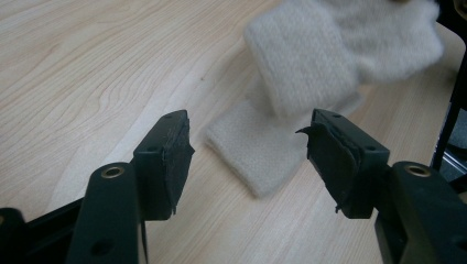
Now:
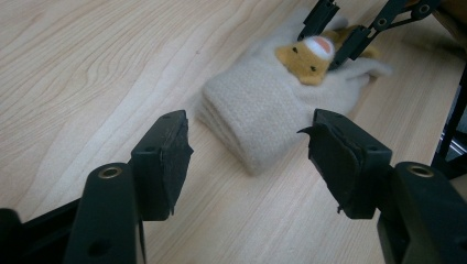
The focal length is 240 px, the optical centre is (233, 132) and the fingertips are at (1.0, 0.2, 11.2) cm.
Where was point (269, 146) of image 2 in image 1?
[271, 170]
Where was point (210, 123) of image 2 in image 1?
[217, 149]
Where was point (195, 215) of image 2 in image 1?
[201, 235]
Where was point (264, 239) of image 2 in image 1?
[266, 258]
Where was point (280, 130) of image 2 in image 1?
[281, 155]
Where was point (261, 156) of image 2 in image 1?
[264, 179]
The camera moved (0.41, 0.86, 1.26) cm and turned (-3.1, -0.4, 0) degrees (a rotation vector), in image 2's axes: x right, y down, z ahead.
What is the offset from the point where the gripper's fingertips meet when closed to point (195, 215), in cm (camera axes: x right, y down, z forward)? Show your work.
Match in image 1: (201, 235)
Lens distortion: small
Without the rotation = (201, 235) rotated by (3.1, 0.4, 0) degrees = (203, 220)
Parallax in x = 203 - 195 = 8 px, too small to triangulate
Estimated depth ≈ 16.7 cm
Right of the camera = (x - centre x) × depth / focal length = (195 - 233) × 16.7 / 240 = -2.6 cm
Down from the camera = (y - centre y) × depth / focal length = (215 - 132) × 16.7 / 240 = 5.8 cm
From the fingertips = (right, down, depth) - fingertips = (-2.6, 5.8, 16.7) - (1.0, 0.2, 11.2) = (-3.6, 5.6, 5.5) cm
If I closed now, would that point be between the fingertips? no
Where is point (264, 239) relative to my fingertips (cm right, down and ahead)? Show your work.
Match in image 1: (266, 258)
Lens distortion: small
Without the rotation = (266, 258) rotated by (3.1, 0.4, 0) degrees = (267, 242)
Parallax in x = 267 - 264 = 3 px, too small to triangulate
Estimated depth ≈ 17.0 cm
Right of the camera = (x - centre x) × depth / focal length = (264 - 233) × 17.0 / 240 = 2.2 cm
Down from the camera = (y - centre y) × depth / focal length = (239 - 132) × 17.0 / 240 = 7.6 cm
From the fingertips = (right, down, depth) - fingertips = (2.2, 7.6, 17.0) - (1.0, 0.2, 11.2) = (1.2, 7.4, 5.8) cm
If I closed now, would that point be between the fingertips? no
